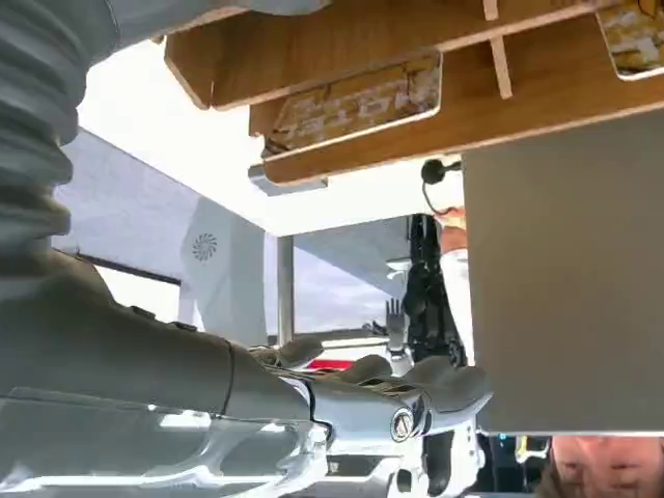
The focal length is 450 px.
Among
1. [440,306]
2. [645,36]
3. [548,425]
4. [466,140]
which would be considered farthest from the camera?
[440,306]

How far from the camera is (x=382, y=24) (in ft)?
0.47

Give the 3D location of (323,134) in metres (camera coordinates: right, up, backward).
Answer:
(-0.002, 0.033, -0.129)

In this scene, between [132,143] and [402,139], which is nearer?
[402,139]

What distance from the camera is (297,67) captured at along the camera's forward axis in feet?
0.50

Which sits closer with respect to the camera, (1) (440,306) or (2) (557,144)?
(2) (557,144)

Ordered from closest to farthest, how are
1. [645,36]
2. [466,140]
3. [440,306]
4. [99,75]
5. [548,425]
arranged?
[645,36] < [466,140] < [548,425] < [99,75] < [440,306]

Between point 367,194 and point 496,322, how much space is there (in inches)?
12.11

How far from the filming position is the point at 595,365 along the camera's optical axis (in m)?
0.23

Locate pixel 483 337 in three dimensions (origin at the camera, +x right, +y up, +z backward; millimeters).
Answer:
(89, -52, -255)

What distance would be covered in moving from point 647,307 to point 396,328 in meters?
1.88

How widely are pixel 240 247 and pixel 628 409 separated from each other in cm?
143.0

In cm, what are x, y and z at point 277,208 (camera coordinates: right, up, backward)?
(-6.6, 5.1, -57.3)

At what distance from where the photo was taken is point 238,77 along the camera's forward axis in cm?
16.7

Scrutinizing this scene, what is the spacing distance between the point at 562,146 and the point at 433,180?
16.2 cm

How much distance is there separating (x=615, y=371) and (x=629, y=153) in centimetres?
14.3

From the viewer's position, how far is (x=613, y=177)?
26.8 centimetres

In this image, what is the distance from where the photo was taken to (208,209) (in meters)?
1.64

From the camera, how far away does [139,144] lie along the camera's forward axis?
423mm

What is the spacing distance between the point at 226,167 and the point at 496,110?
0.36m

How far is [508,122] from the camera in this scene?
14.1cm

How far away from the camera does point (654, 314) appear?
0.738 ft

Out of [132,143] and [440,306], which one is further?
[440,306]
